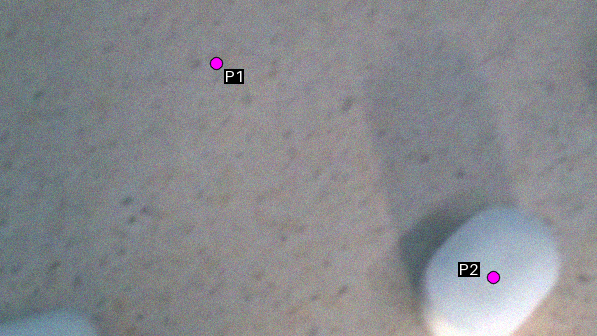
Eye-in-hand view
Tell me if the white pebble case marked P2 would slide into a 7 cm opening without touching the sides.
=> Yes
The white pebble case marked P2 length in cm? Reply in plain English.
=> 6.1 cm end to end.
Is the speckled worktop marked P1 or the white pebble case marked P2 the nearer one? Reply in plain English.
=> The nearer one is the white pebble case.
